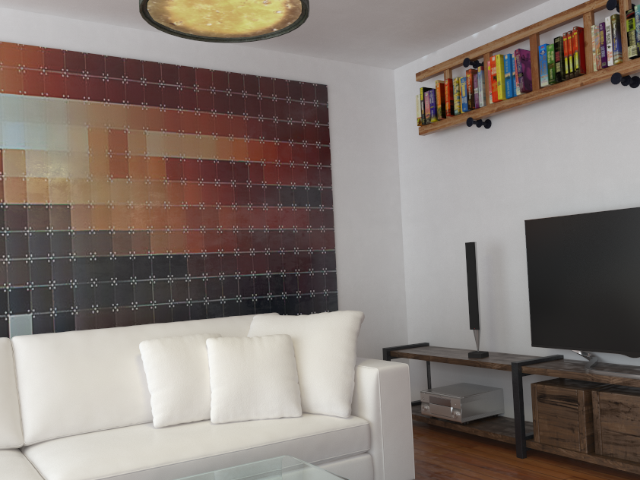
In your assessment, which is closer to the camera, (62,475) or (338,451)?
(62,475)

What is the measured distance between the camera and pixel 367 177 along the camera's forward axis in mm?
4791

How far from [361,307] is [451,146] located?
1.26m

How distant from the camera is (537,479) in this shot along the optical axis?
3155 mm

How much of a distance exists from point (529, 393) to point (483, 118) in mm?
1673

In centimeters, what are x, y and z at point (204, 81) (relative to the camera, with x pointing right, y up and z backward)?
(-71, 97, -417)

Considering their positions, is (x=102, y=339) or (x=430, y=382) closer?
(x=102, y=339)

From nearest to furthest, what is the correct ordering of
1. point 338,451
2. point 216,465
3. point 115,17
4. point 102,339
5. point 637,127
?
point 216,465
point 338,451
point 102,339
point 637,127
point 115,17

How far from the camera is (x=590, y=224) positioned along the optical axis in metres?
3.35

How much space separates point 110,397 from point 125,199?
134 centimetres

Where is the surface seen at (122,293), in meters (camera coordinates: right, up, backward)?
(-1.11, -0.30, -3.82)

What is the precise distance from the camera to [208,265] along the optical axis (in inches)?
162

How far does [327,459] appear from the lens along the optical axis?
9.19 ft

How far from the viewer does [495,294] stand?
4.15 m

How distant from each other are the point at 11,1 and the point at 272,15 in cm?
187

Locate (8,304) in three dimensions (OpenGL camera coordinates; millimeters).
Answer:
(-1598, -335, -3514)

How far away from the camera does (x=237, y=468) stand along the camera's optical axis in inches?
93.8

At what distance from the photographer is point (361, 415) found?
9.83 feet

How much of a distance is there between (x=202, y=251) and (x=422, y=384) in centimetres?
185

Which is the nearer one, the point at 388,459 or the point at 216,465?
the point at 216,465

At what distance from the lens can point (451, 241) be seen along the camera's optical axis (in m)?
4.48

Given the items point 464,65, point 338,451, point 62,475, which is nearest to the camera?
point 62,475

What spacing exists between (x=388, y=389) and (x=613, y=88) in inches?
76.5
